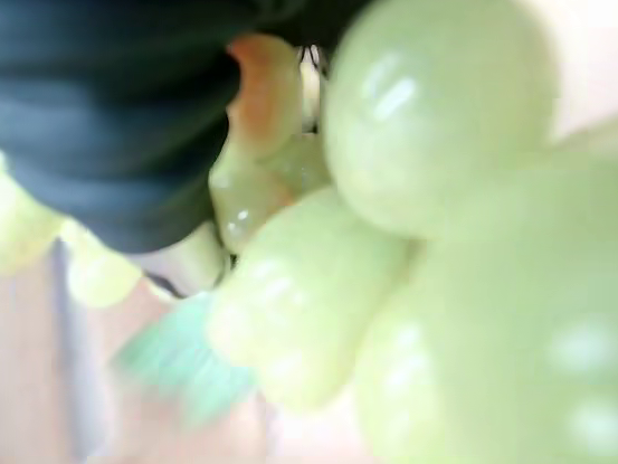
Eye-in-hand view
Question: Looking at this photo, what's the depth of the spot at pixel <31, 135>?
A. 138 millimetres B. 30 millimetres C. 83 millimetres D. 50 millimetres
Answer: D. 50 millimetres

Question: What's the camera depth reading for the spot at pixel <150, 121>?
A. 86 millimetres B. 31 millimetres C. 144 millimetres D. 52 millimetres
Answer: D. 52 millimetres

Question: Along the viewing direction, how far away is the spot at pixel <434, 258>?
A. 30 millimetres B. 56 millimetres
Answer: B. 56 millimetres

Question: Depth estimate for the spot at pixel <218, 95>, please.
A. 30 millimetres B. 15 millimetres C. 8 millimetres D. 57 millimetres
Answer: D. 57 millimetres

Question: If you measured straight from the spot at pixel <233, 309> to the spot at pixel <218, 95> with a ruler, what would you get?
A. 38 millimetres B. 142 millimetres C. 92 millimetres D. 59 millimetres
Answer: A. 38 millimetres

